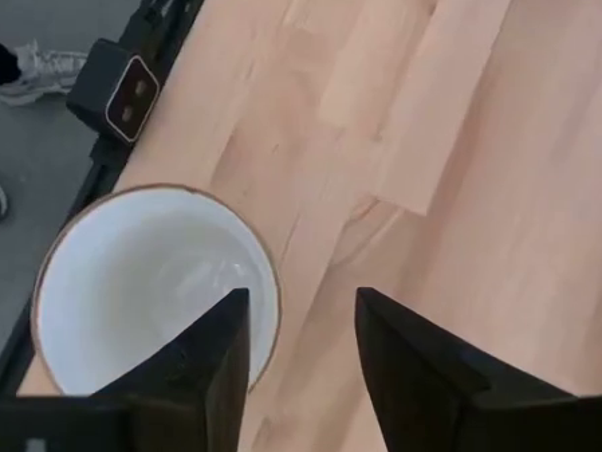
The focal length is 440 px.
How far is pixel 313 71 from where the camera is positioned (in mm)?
297

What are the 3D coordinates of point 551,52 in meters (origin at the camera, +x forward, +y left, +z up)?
(0.308, -0.170, 0.117)

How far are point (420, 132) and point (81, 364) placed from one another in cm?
24.2

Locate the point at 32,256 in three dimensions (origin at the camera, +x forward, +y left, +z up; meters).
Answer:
(1.046, 0.678, -0.078)

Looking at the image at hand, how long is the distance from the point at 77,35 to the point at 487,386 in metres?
1.336

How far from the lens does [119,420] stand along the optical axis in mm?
34

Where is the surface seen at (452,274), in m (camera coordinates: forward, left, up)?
(0.285, -0.096, -0.031)

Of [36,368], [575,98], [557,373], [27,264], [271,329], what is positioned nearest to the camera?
[271,329]

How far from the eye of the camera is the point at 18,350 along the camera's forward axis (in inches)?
10.34

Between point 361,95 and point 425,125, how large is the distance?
4.7 cm

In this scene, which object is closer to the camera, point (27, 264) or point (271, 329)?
point (271, 329)

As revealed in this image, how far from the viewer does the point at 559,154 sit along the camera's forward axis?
0.983 feet

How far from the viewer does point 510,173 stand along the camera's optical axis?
29.6 centimetres

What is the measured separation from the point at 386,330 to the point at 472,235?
22.5 cm

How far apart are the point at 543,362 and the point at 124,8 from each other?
4.094 feet

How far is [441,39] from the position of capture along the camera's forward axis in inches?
12.02

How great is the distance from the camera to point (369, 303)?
9.6 centimetres

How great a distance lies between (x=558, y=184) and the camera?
0.974 ft

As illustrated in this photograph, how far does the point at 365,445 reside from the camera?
0.882 feet

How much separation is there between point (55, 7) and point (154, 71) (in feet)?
3.701

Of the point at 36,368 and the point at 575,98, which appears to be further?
the point at 575,98

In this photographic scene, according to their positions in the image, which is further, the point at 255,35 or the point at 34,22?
the point at 34,22

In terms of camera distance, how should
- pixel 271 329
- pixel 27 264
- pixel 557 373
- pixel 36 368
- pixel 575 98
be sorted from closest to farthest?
pixel 271 329 < pixel 36 368 < pixel 557 373 < pixel 575 98 < pixel 27 264
